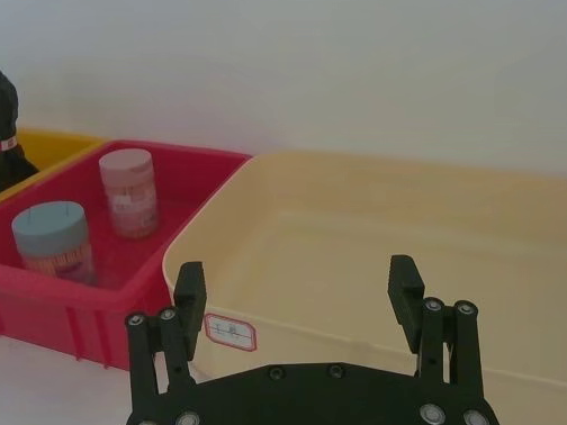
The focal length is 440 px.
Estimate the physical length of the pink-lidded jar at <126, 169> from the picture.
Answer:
It's about 3.5 inches long.
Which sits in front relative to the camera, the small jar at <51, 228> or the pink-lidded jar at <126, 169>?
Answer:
The small jar is nearer the lens.
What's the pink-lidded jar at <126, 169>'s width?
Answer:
About 1.8 inches across.
